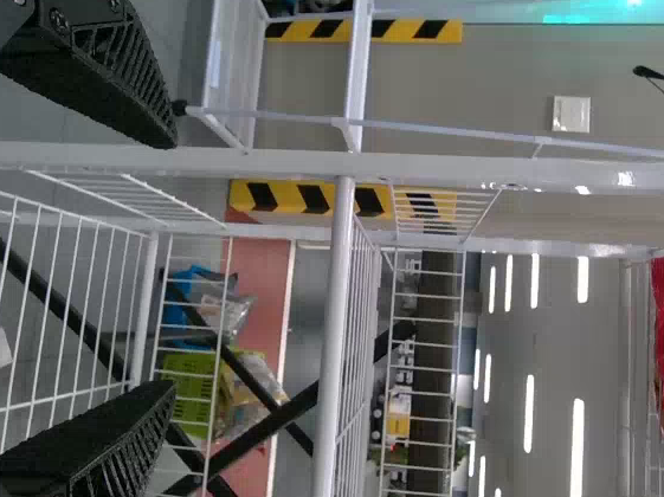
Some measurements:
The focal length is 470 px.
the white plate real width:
0.4 ft
